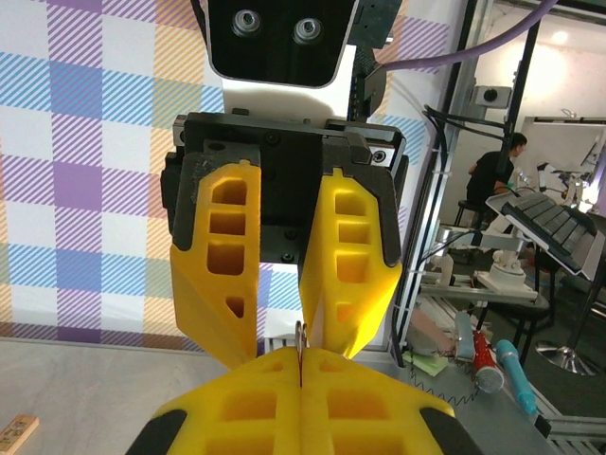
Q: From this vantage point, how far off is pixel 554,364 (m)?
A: 2.511
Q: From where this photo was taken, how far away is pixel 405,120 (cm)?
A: 73.9
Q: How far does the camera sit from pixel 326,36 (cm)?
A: 12.0
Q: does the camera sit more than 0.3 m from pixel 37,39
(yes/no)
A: yes
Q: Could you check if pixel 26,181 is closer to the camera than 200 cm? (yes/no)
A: yes
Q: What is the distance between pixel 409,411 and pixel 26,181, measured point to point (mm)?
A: 840
